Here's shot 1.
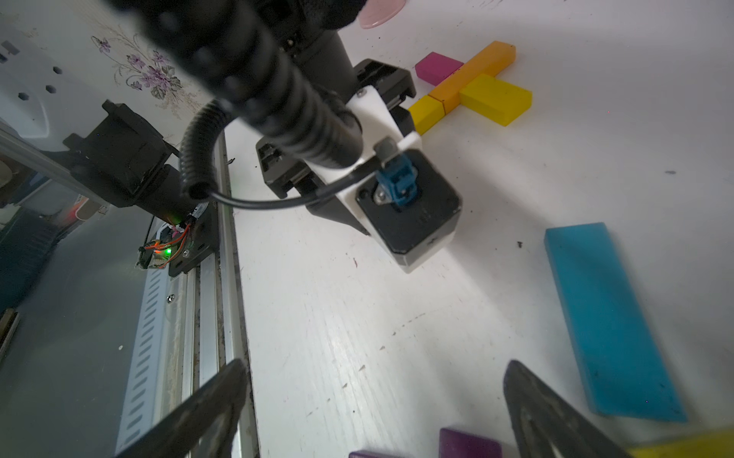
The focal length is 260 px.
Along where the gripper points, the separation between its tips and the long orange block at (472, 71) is 24.4 cm.
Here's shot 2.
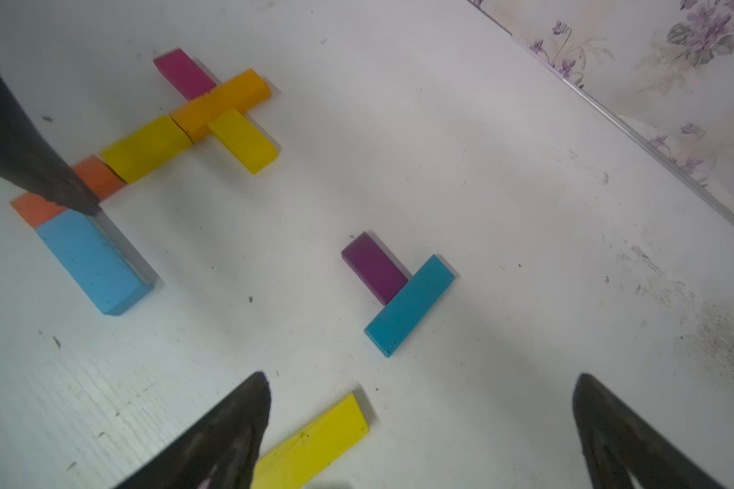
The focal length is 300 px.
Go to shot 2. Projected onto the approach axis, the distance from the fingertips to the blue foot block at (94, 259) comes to 12.7 cm.
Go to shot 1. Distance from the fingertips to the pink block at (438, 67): 31.3 cm.
